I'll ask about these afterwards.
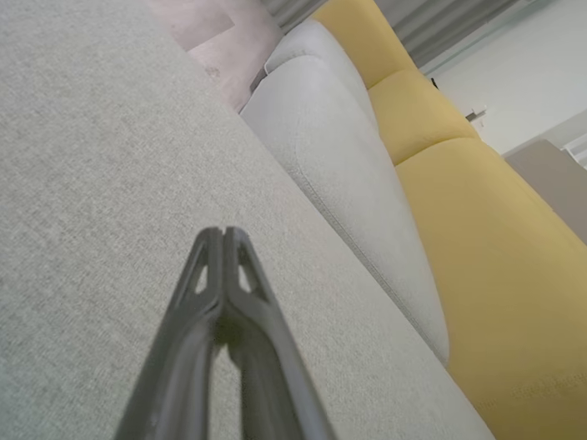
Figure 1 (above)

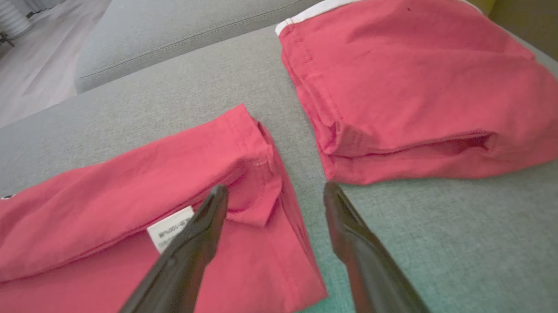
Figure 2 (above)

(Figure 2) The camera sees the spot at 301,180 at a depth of 15.8 cm.
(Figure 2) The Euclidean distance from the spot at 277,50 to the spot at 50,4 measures 400.4 cm.
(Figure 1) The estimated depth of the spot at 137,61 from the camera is 28.0 cm.
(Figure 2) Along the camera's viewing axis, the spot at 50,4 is 268.8 cm out.
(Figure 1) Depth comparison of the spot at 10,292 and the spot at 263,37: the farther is the spot at 263,37.
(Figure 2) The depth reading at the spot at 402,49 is 16.2 cm.
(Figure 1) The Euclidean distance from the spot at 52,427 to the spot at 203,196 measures 15.9 cm.
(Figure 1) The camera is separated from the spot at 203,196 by 25.6 cm.
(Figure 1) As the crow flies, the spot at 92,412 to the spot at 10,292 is 5.2 cm.
